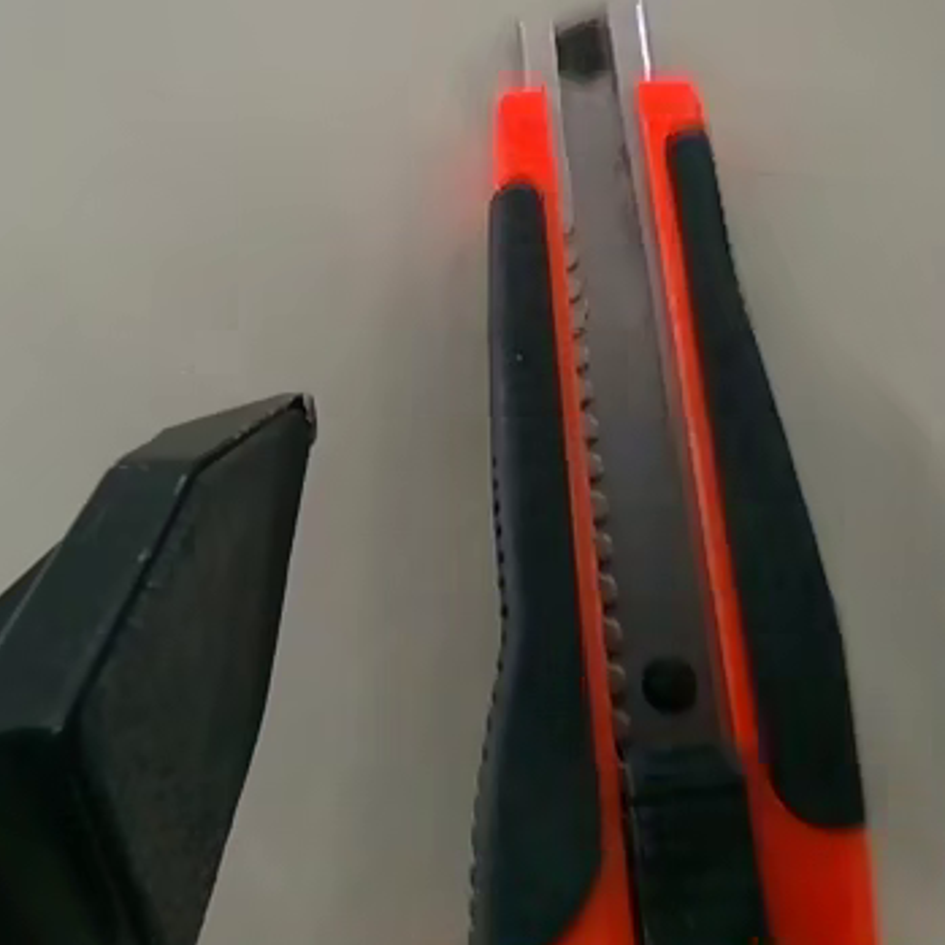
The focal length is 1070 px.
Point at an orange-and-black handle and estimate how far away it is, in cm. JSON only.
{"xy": [781, 645], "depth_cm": 9.8}
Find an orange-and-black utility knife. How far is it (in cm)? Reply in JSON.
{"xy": [672, 813], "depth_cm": 9.3}
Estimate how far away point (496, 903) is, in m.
0.086
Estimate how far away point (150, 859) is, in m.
0.065
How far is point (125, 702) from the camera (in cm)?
6.3
